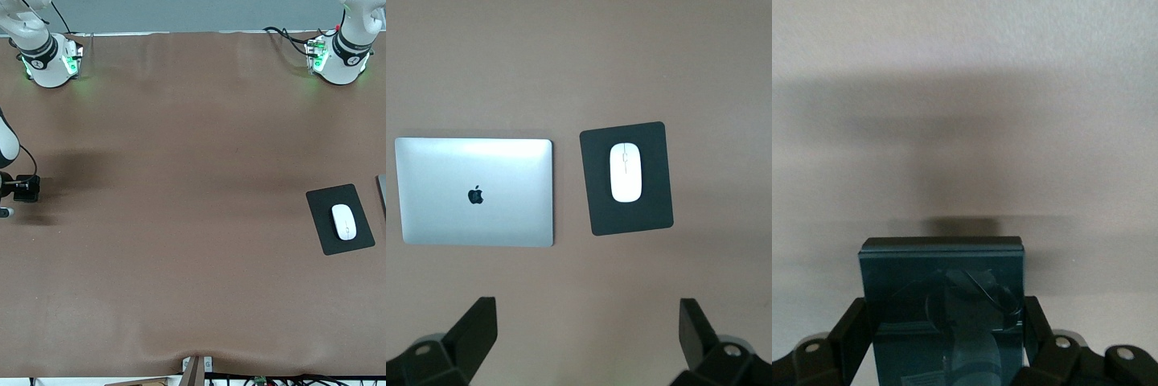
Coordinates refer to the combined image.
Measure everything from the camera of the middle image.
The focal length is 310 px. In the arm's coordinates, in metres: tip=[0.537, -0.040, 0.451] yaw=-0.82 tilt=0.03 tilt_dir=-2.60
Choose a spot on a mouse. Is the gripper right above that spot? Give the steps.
Mouse: at (626, 171)
Going straight down, the gripper lands at: (603, 202)
Offset right in the picture ~ 0.046 m
Offset up in the picture ~ 0.060 m
Picture right, in the arm's axes = (cos(yaw), sin(yaw)) = (cos(-0.82), sin(-0.82)) = (0.682, -0.731)
Picture up, in the arm's axes = (-sin(yaw), cos(yaw)) = (0.731, 0.682)
Move = offset right * picture right + offset up * picture up = 0.046 * (0.682, -0.731) + 0.060 * (0.731, 0.682) = (0.075, 0.007) m
Target = tip + move = (0.537, -0.040) + (0.075, 0.007) = (0.612, -0.033) m
Distance to move = sqrt(0.075**2 + 0.007**2) = 0.075 m
Lined up (within 0.02 m)? 0.075 >= 0.02, so no
